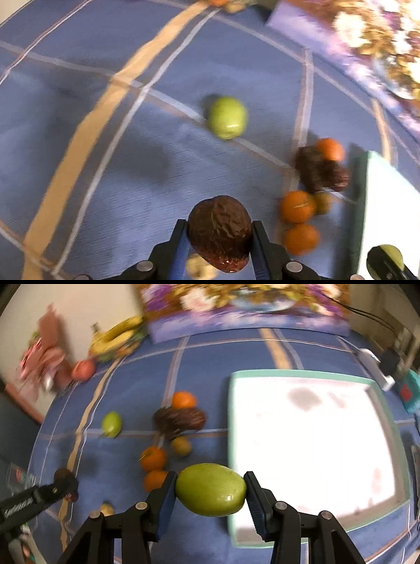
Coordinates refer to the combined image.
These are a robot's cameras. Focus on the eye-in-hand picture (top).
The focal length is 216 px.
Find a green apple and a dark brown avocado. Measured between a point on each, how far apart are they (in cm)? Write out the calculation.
Green apple: at (227, 117), depth ≈ 20.4 cm
Dark brown avocado: at (219, 232), depth ≈ 9.5 cm
Gap across the image ≈ 7.9 cm
Depth gap = 20.4 - 9.5 = 10.9 cm
Distance = sqrt(gap across the image^2 + depth gap^2) = sqrt(7.9^2 + 10.9^2) = 13.5 cm
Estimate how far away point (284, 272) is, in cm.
7.0
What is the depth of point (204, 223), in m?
0.10
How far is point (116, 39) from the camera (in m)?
0.23
